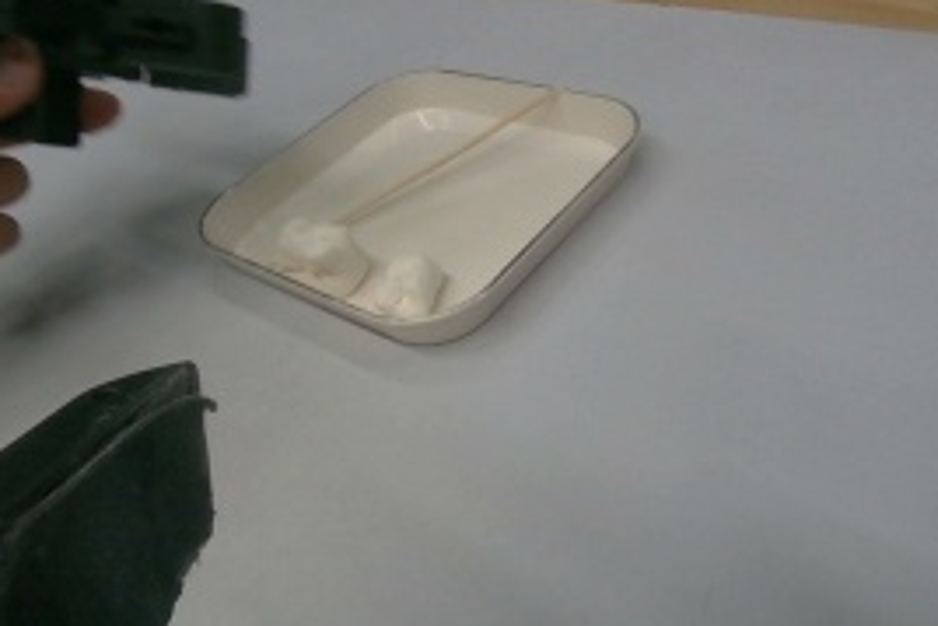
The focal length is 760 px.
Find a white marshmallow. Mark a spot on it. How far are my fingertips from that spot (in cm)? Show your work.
Where the fingertips would meet: at (559, 393), depth ≈ 11.2 cm
White marshmallow: at (411, 281), depth ≈ 27.0 cm
Ahead = object depth - fingertip depth = 27.0 - 11.2 = 15.8 cm
Right of the fingertips ≈ -4.0 cm
Down from the fingertips ≈ -3.0 cm
Straight-line distance = √(ahead² + right² + down²) = √(15.8² + (-4.0)² + (-3.0)²) = 16.6 cm
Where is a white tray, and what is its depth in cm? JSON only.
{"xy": [488, 215], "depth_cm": 31.3}
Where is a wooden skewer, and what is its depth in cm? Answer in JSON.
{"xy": [512, 117], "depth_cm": 35.7}
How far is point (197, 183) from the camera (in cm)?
38.5
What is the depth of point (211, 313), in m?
0.306
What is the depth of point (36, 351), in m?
0.312
